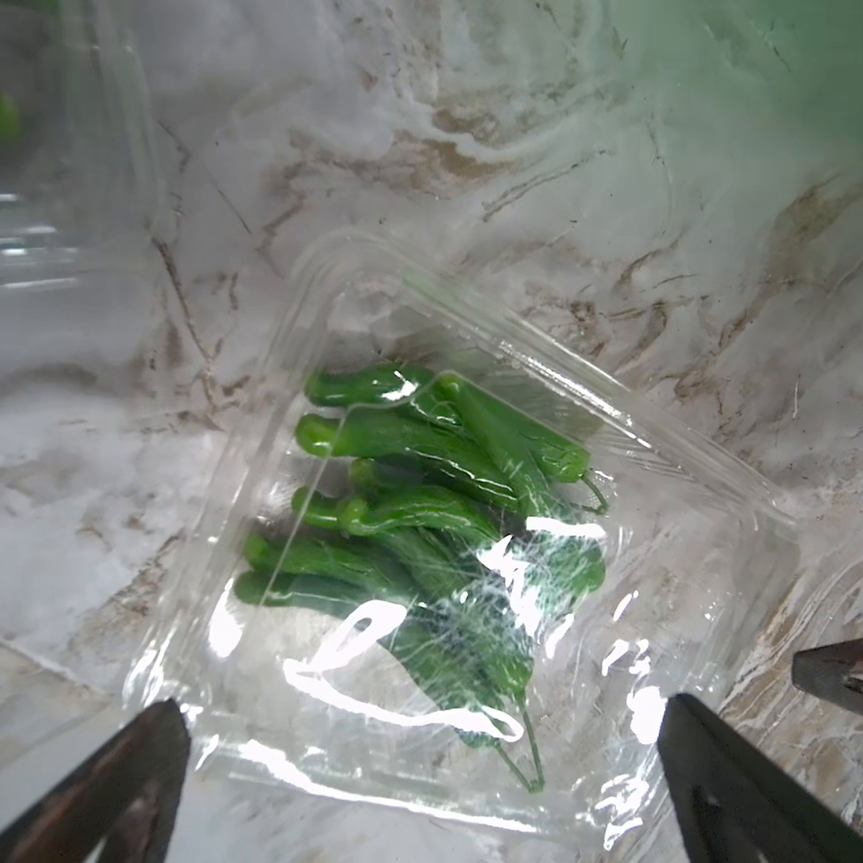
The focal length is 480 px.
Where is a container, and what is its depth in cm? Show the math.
Pixel: (311, 714)
Endpoints: (386, 804), (573, 353)
Span in the image = sqrt((573 - 386)^2 + (804 - 353)^2) = 488 px
Actual span: about 20.1 cm
Depth = focal length * actual span / span in the image = 480 * 20.1 / 488 = 19.8 cm
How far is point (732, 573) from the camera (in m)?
0.244
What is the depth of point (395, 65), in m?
0.156
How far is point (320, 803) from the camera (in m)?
0.208
